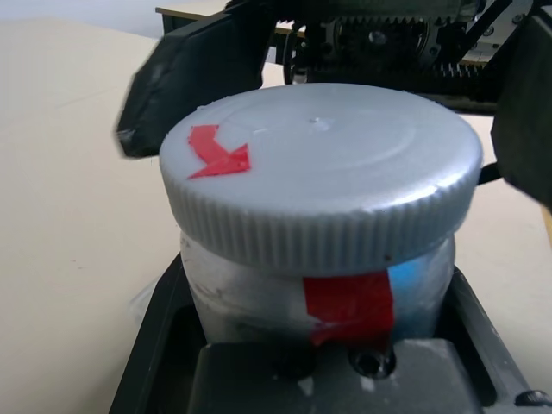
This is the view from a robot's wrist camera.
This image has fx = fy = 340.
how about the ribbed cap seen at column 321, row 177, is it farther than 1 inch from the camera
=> yes
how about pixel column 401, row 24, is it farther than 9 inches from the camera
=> no
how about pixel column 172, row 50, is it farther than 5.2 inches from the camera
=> no
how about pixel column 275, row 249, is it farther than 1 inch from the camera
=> yes
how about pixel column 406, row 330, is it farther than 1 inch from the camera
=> yes
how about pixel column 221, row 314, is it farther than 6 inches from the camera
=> no
